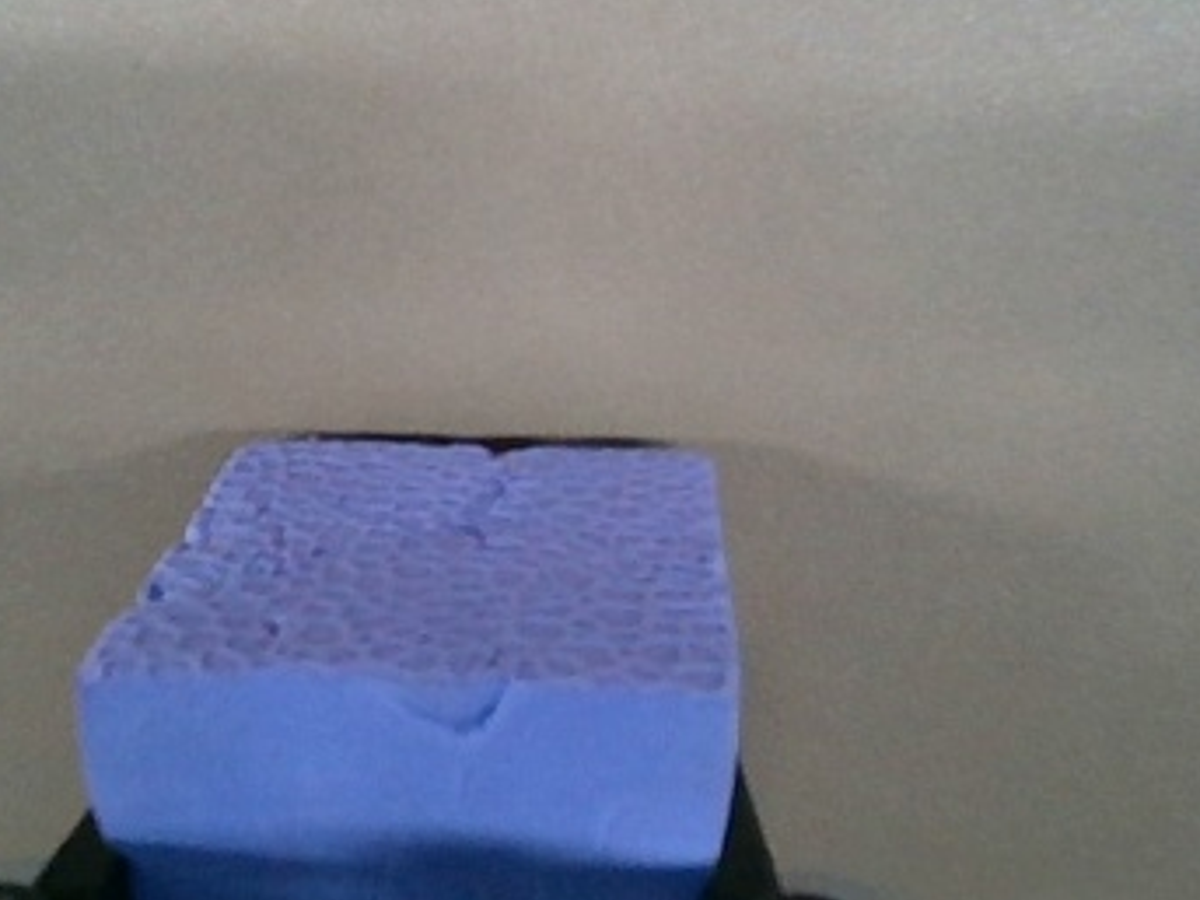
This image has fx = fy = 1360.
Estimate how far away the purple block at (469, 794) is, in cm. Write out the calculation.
Actual size ≈ 5.7 cm
Endpoints: (92, 794), (729, 794)
Size in the image = 729 - 92 = 637 px
Depth = focal length · actual size / size in the image = 1360 · 5.7 / 637 = 12.2 cm
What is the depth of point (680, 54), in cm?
16.5
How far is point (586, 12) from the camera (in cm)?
16.4
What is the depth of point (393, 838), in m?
0.12
